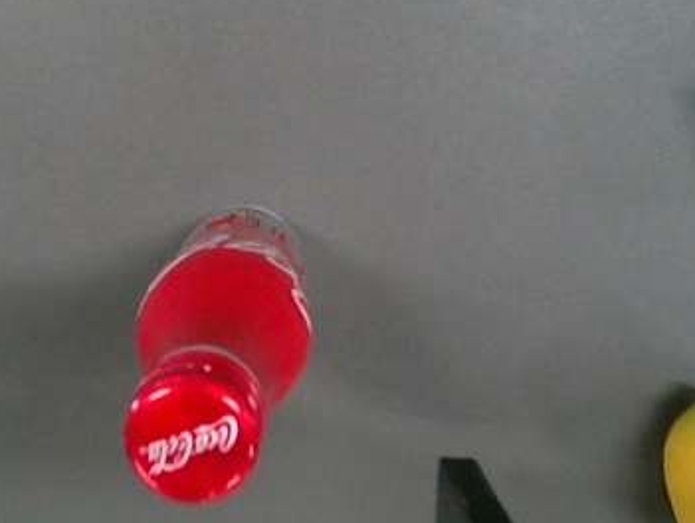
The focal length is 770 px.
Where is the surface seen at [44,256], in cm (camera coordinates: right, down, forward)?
(-13.3, -0.2, 32.2)

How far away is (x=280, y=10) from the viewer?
1.033 feet

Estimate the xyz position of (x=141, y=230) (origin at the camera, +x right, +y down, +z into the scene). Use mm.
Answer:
(-90, -13, 325)

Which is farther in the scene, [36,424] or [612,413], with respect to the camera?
[612,413]

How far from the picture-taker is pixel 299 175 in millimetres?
329

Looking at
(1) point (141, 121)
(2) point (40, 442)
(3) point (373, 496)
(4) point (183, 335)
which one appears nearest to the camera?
(4) point (183, 335)

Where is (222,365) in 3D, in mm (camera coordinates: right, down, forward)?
(-27, 22, 165)

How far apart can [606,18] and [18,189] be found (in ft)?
0.860

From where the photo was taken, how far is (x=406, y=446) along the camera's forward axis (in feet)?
1.170

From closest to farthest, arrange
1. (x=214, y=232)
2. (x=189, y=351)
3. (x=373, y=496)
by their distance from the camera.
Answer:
(x=189, y=351) → (x=214, y=232) → (x=373, y=496)

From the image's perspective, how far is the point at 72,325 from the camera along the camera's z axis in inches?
12.96

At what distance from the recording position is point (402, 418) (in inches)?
13.94

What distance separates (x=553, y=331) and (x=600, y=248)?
0.138 feet

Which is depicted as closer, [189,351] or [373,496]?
[189,351]

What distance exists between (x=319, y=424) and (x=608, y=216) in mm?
157

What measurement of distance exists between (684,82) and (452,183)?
0.107m

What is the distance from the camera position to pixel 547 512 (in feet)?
1.213

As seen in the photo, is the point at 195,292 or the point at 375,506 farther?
the point at 375,506

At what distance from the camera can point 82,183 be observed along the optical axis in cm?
31.8

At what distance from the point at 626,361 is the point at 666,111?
0.364 ft

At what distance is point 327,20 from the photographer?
1.043 ft

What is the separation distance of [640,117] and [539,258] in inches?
2.90

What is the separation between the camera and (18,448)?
0.337 metres
